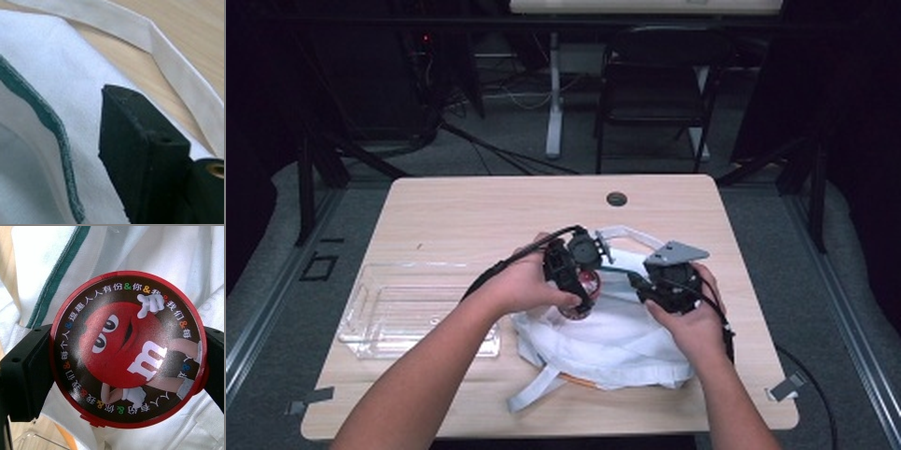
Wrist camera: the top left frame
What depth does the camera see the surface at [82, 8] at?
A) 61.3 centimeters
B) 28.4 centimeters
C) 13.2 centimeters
B

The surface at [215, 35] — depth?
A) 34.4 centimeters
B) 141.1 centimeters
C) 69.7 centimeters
A

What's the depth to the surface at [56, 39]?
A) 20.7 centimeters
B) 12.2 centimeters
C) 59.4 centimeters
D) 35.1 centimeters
A

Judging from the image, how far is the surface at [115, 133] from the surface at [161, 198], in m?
0.021 meters

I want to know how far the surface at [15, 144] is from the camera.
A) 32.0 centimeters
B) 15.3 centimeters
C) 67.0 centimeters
B

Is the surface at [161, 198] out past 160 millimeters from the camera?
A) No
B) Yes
A

